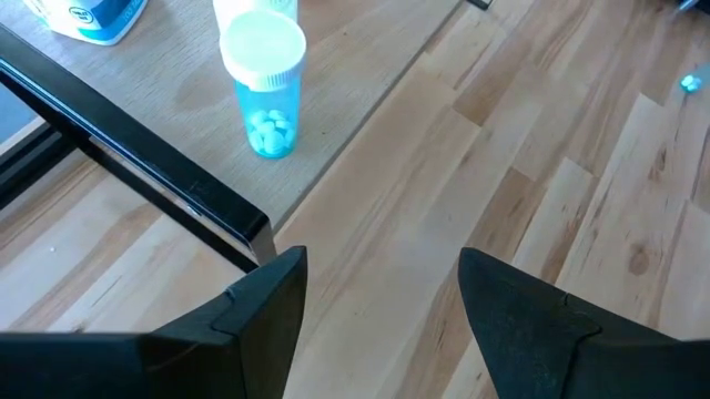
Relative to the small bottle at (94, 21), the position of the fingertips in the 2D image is lower.
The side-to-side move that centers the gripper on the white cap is 4.0 centimetres left.
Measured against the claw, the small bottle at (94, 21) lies left.
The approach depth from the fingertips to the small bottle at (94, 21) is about 7.7 centimetres.
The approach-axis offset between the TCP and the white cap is 2.4 centimetres.
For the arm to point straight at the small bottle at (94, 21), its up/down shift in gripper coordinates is 7.7 centimetres up.
